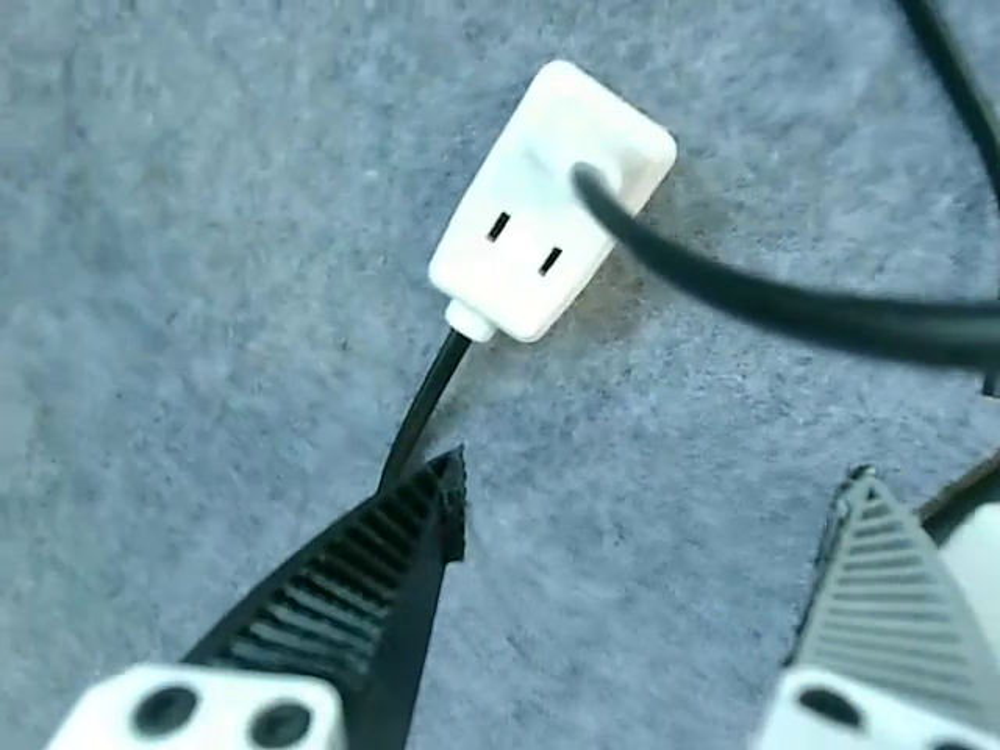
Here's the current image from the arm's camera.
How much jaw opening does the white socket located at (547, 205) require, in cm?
3.2
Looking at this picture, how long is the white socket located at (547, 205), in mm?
60
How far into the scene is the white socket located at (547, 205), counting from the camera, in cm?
14.7
